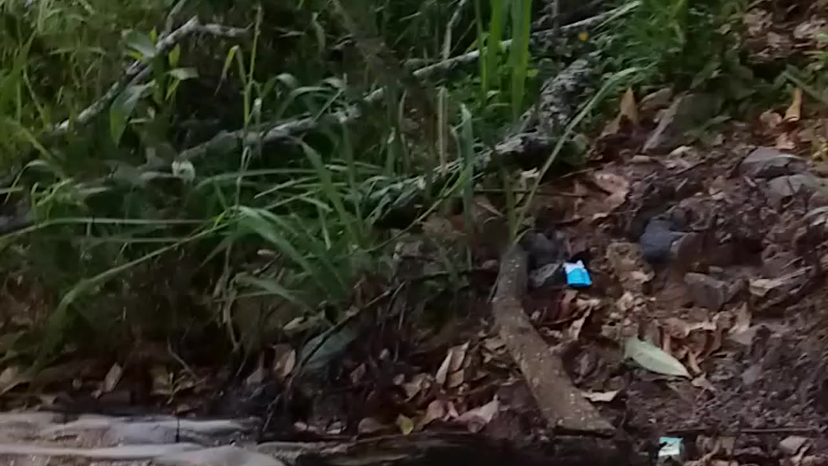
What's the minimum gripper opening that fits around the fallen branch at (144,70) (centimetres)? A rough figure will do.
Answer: The estimated width of the fallen branch at (144,70) is 4 cm.
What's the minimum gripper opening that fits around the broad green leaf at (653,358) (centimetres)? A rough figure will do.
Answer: The estimated width of the broad green leaf at (653,358) is 5 cm.
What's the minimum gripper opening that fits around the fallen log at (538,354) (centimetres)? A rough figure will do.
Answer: The estimated width of the fallen log at (538,354) is 8 cm.
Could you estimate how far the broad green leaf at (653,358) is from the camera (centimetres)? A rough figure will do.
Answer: The broad green leaf at (653,358) lies at roughly 303 cm from the camera.
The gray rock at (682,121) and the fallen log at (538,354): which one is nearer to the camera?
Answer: Looking at the gray rock at (682,121) and the fallen log at (538,354), what sits nearer the lens is the fallen log.
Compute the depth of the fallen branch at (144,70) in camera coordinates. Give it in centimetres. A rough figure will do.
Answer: The depth of the fallen branch at (144,70) is 345 cm.
